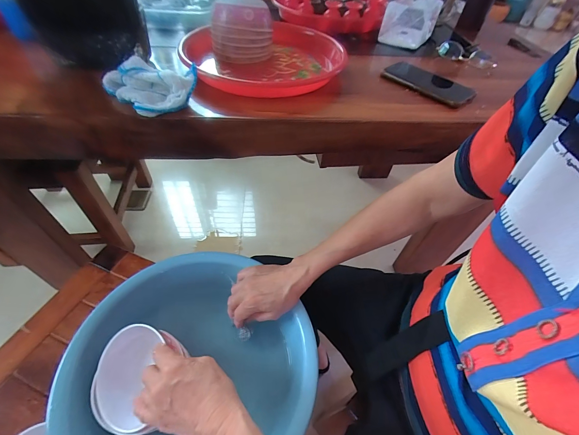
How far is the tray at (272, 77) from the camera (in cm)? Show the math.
Endpoints: (180, 59), (346, 59)
Actual size ~ 29.6 cm
Apparent size = 346 - 180 = 166 px
Focal length ~ 280 px
Depth = focal length * actual size / apparent size = 280 * 29.6 / 166 = 49.9 cm
